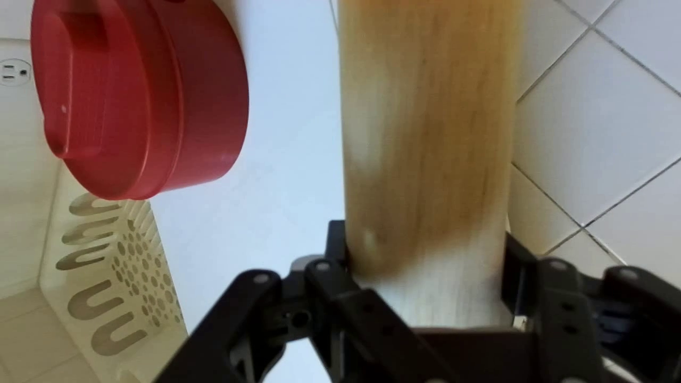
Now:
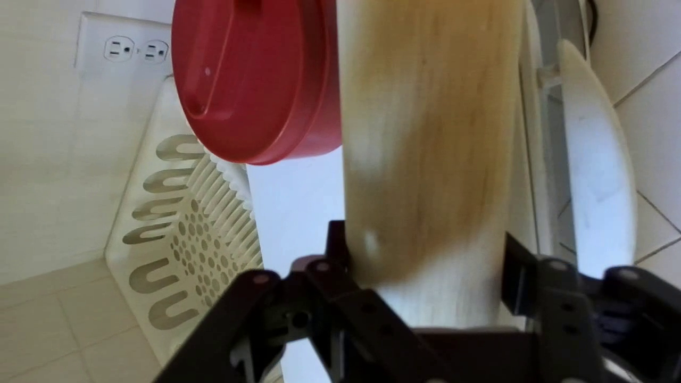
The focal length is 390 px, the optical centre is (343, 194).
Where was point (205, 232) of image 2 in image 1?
[144, 251]
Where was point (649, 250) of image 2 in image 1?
[553, 244]
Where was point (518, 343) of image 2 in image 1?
on the gripper
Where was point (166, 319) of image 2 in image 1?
[111, 344]
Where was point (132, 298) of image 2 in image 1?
[72, 325]
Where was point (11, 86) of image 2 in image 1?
out of view
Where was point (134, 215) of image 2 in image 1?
[64, 240]
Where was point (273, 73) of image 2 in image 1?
[126, 111]
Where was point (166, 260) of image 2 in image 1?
[108, 283]
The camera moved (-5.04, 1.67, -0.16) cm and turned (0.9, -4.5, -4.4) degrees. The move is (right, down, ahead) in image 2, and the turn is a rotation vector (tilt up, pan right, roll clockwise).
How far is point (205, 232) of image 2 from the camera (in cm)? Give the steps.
Same point in image 1: (144, 251)
Lens distortion: small
Without the rotation = (144, 251) rotated by (-0.9, 4.5, 4.4) degrees = (177, 241)
Parallax in x = 177 - 205 = -28 px
Pixels from centre = 177 - 343 = -166 px
Depth = (focal length · move right - pixels from centre · move ahead) / parallax = (390 · (-5.04) - (-166) · (-0.16)) / (-28) = (-1965.6 - 26.56) / (-28) = -1992.16 / (-28) = 71.1 cm
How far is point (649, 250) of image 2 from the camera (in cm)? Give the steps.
Same point in image 1: (553, 244)
Lens distortion: small
Without the rotation = (553, 244) rotated by (-0.9, 4.5, 4.4) degrees = (590, 271)
Parallax in x = 590 - 649 = -59 px
Pixels from centre = 590 - 343 = 247 px
Depth = (focal length · move right - pixels from centre · move ahead) / parallax = (390 · (-5.04) - 247 · (-0.16)) / (-59) = (-1965.6 - (-39.52)) / (-59) = -1926.08 / (-59) = 32.6 cm
